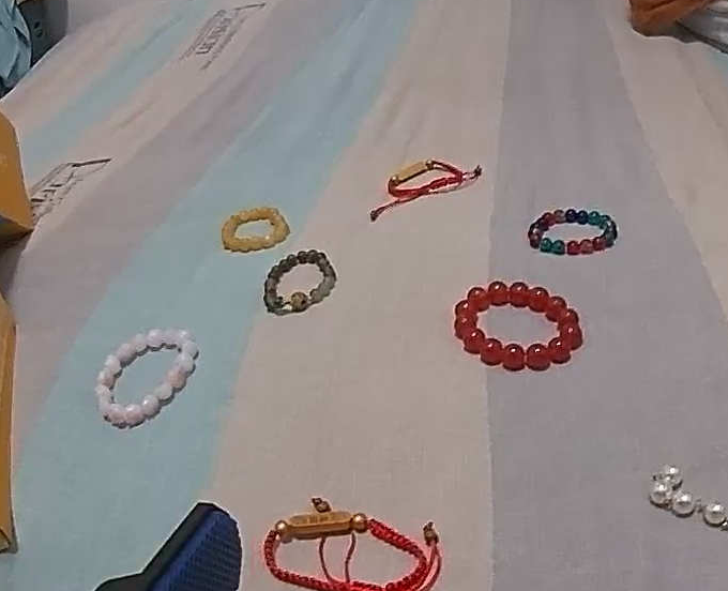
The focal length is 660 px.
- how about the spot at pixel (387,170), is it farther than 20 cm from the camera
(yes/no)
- Yes
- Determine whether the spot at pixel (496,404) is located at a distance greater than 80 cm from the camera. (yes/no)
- No
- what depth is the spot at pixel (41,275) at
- Its depth is about 55.8 cm.
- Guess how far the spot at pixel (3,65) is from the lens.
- 123.8 cm or so.
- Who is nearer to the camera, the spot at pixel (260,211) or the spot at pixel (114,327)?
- That would be the spot at pixel (114,327).
